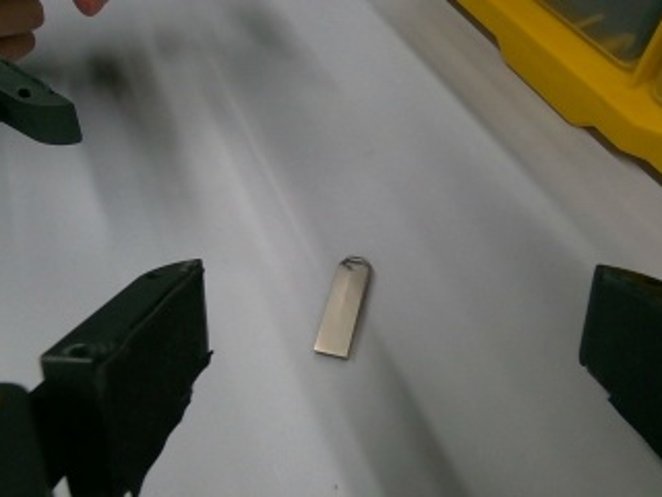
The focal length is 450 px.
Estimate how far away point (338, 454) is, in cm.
14.6
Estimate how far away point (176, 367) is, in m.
0.077
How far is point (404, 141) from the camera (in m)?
0.201
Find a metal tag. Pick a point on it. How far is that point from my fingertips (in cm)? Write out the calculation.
Where the fingertips would meet: pixel (384, 274), depth ≈ 11.2 cm
Metal tag: pixel (344, 309), depth ≈ 16.7 cm
Ahead = object depth - fingertip depth = 16.7 - 11.2 = 5.5 cm
Right of the fingertips ≈ -1.1 cm
Down from the fingertips ≈ 1.6 cm
Distance = sqrt(ahead^2 + right^2 + down^2) = sqrt(5.5^2 + (-1.1)^2 + 1.6^2) = 5.8 cm
